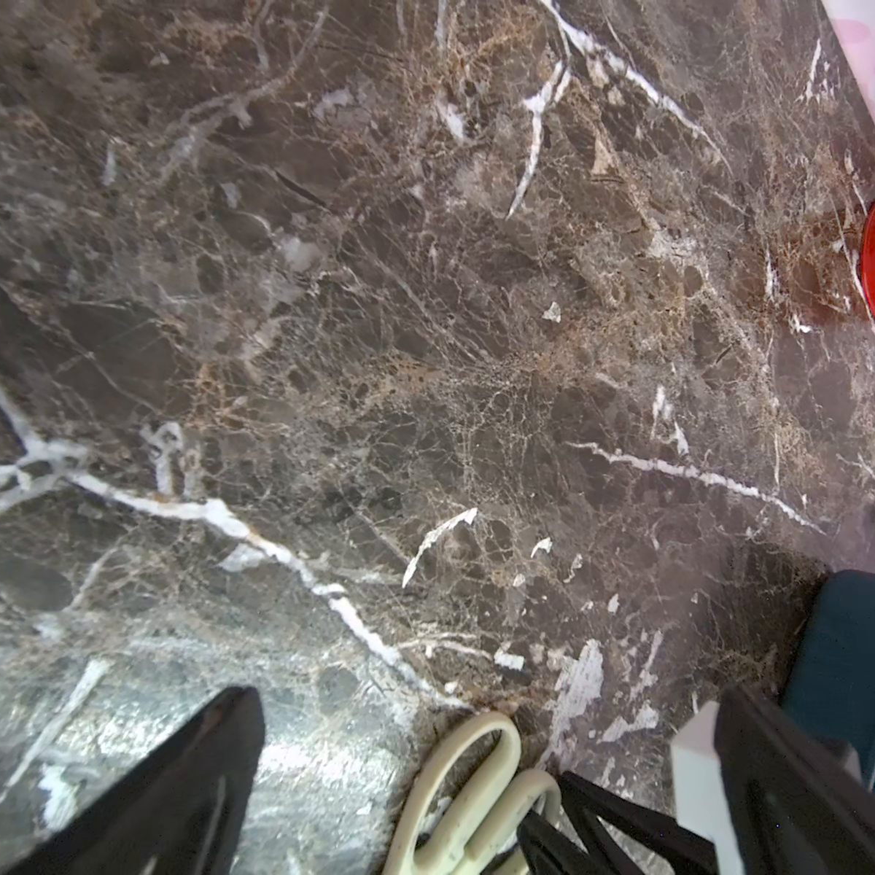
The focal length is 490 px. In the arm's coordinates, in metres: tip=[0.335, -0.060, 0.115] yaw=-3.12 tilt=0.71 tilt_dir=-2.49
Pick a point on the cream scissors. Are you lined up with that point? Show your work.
Cream scissors: pixel (495, 800)
Where the gripper would land, going straight down: (328, 568)
Offset right in the image ≈ 0.072 m
Offset up in the image ≈ -0.114 m
Image right, in the arm's axes = (cos(yaw), sin(yaw)) = (cos(-3.12), sin(-3.12)) = (-1.000, -0.022)
Image up, in the arm's axes = (-sin(yaw), cos(yaw)) = (0.022, -1.000)
Move = offset right · image right + offset up · image up = 0.072 · (-1.000, -0.022) + (-0.114) · (0.022, -1.000) = (-0.075, 0.112) m
New position = tip + move = (0.335, -0.060) + (-0.075, 0.112) = (0.260, 0.052) m
Distance to move = √((-0.075)² + 0.112²) = 0.135 m
Lined up (within 0.02 m)? 0.135 ≥ 0.02, so no
